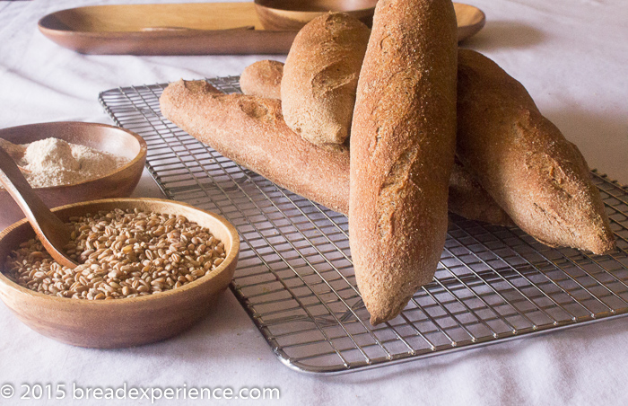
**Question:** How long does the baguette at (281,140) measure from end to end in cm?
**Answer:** 31.0 cm.

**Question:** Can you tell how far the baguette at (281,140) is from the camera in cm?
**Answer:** 74.2 cm.

